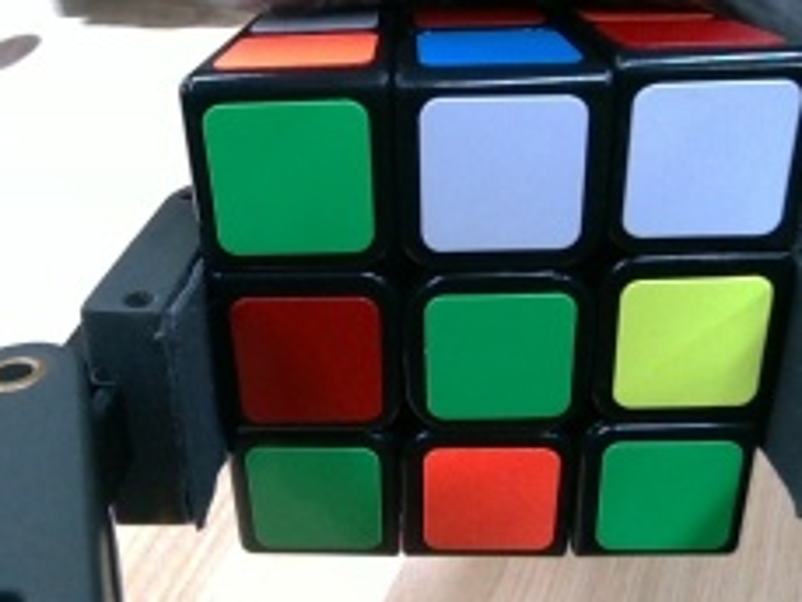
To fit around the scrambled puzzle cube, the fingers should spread 6.1 cm.
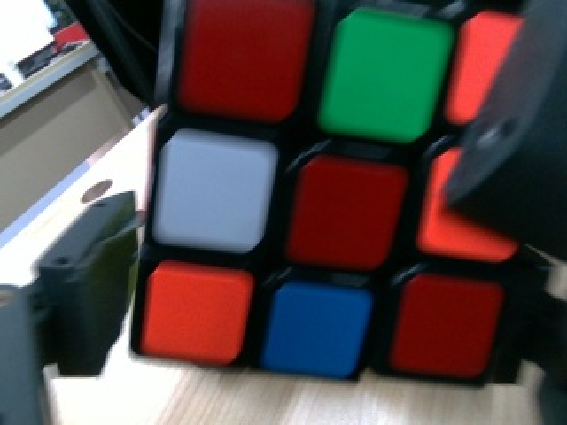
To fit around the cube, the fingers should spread 2.4 cm.
